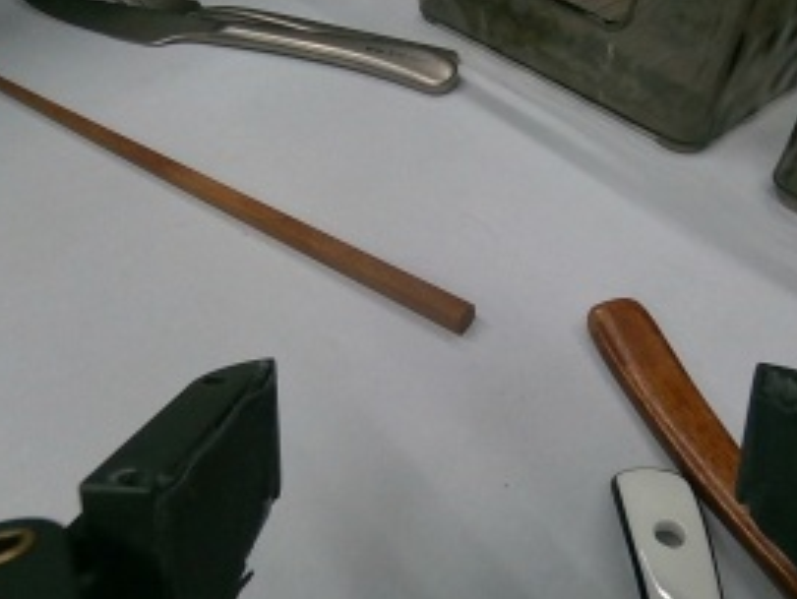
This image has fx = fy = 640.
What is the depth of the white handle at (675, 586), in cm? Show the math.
True size ~ 1.5 cm
Opposite edges: (640, 594), (718, 578)
Size in pixels = sqrt((718 - 640)**2 + (594 - 578)**2) = 80 px
Depth = focal length * true size / size in pixels = 640 * 1.5 / 80 = 12.0 cm
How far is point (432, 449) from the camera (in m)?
0.150
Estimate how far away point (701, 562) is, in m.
0.121
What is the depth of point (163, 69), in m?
0.266
